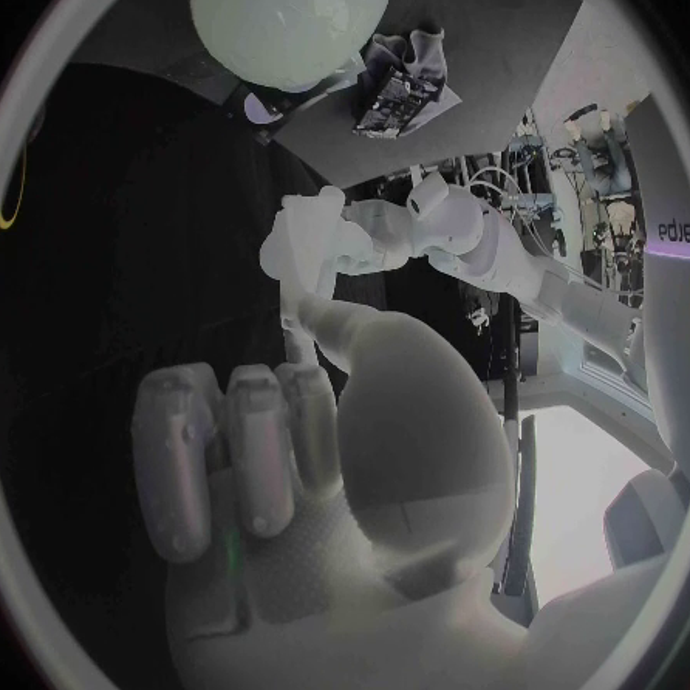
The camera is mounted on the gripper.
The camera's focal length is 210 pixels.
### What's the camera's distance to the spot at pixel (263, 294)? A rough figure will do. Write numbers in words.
seventy-three centimetres

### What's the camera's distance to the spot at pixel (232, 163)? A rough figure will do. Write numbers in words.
fifty-six centimetres

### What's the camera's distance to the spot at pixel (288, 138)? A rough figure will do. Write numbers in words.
thirty-seven centimetres

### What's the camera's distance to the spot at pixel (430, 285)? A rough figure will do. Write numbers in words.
two hundred sixty centimetres

